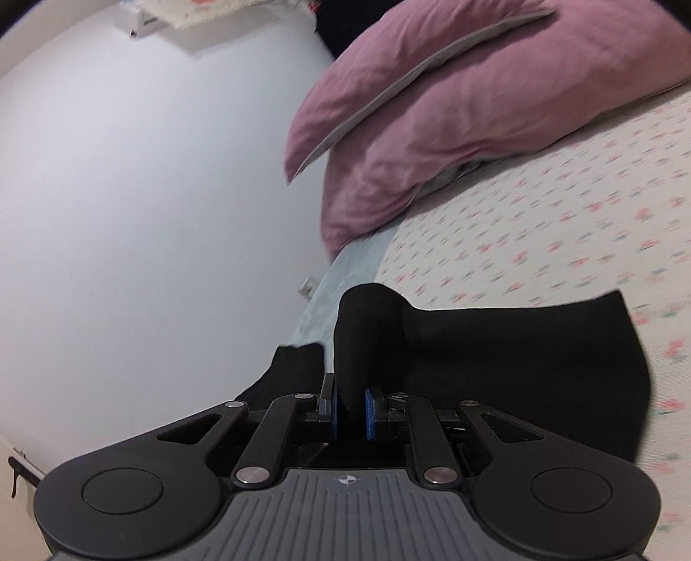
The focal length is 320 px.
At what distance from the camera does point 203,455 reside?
0.058 metres

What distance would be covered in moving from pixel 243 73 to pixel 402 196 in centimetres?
142.8

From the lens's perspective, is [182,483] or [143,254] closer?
[182,483]

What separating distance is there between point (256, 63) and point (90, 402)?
5.981ft

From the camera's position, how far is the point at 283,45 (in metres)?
1.480

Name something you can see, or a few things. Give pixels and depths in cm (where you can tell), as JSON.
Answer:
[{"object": "plump mauve velvet pillow", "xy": [466, 107], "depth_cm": 39.3}, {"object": "black pants", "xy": [519, 357]}, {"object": "bed", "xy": [561, 225], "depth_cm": 28.6}]

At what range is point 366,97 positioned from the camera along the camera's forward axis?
0.484m

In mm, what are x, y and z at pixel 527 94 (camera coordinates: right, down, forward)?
(242, -286, 320)

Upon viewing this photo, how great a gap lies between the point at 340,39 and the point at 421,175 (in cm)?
178.0

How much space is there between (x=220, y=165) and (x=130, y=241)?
50.4cm

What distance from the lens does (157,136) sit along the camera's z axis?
41.89 inches

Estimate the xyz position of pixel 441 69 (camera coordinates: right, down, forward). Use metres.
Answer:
(0.149, -0.385, 0.408)

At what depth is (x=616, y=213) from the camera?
228mm

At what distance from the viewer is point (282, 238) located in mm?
1310

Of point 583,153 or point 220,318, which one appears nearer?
point 583,153

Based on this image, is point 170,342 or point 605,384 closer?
point 605,384

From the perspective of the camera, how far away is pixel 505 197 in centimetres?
39.4

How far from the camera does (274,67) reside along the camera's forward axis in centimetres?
142.0
